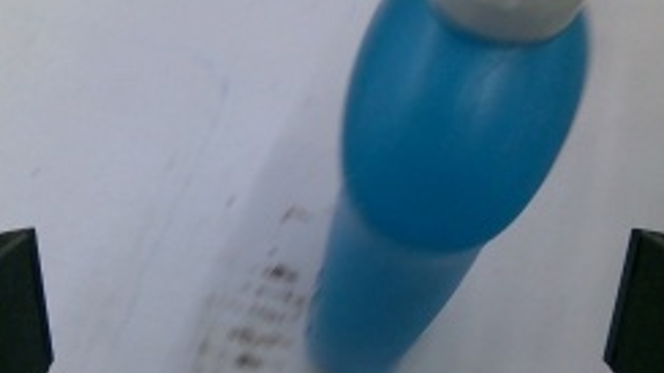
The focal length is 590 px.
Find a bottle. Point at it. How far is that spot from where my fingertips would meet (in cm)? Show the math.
Where the fingertips would meet: at (325, 275), depth ~ 11.4 cm
Bottle: at (463, 91), depth ~ 12.5 cm
Forward = object depth - fingertip depth = 12.5 - 11.4 = 1.1 cm
Right of the fingertips ~ 3.0 cm
Down from the fingertips ~ -3.8 cm
Distance = sqrt(forward**2 + right**2 + down**2) = sqrt(1.1**2 + 3.0**2 + (-3.8)**2) = 5.0 cm
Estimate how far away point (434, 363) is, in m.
0.27
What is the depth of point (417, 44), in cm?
12.8
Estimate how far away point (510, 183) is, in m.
0.14
